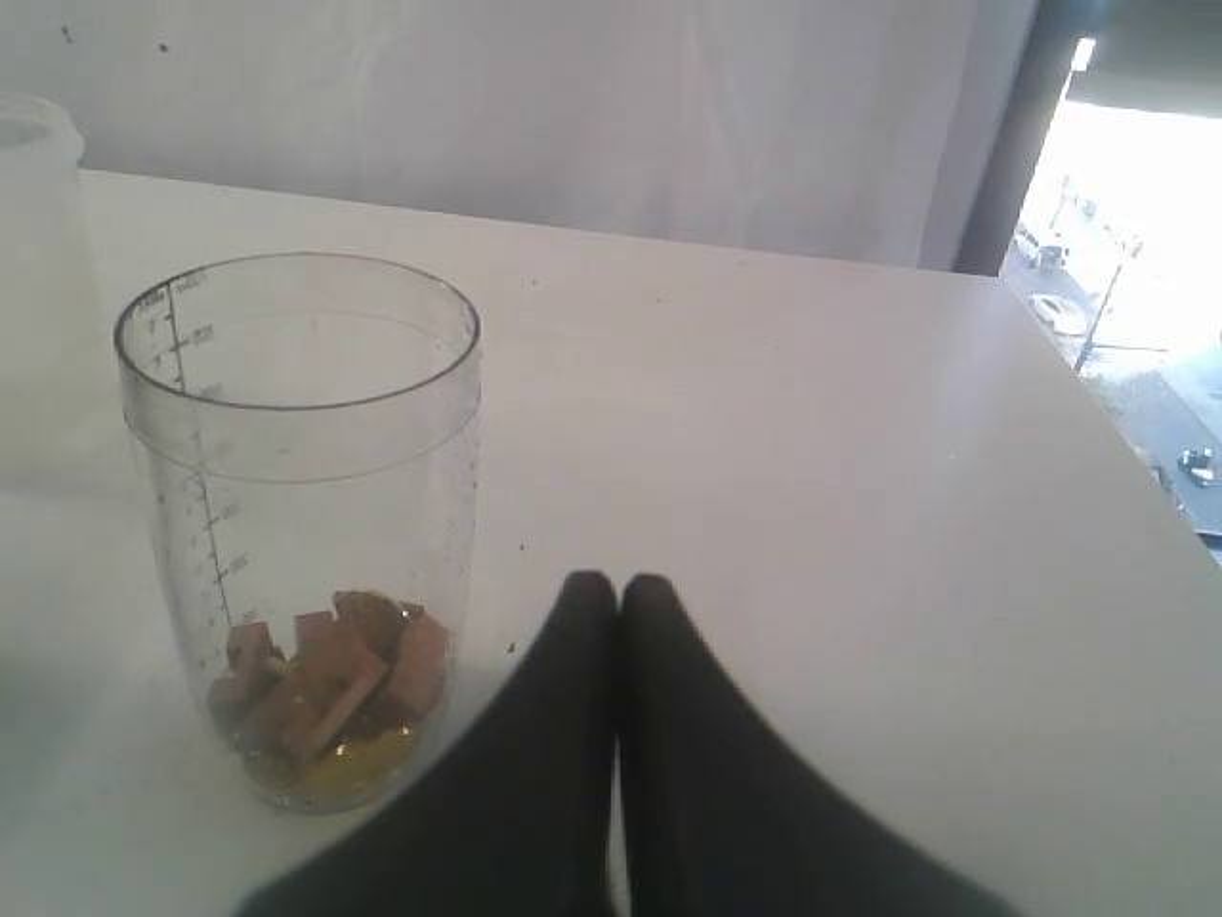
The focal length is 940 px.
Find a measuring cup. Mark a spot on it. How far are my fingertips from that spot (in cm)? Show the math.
Where the fingertips would meet: at (620, 680), depth ≈ 12.0 cm
Measuring cup: at (302, 386), depth ≈ 26.4 cm
Ahead = object depth - fingertip depth = 26.4 - 12.0 = 14.4 cm
Right of the fingertips ≈ -8.7 cm
Down from the fingertips ≈ -4.2 cm
Straight-line distance = √(ahead² + right² + down²) = √(14.4² + (-8.7)² + (-4.2)²) = 17.3 cm
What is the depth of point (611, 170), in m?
0.759
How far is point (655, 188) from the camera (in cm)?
76.4
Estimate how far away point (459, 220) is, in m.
0.737
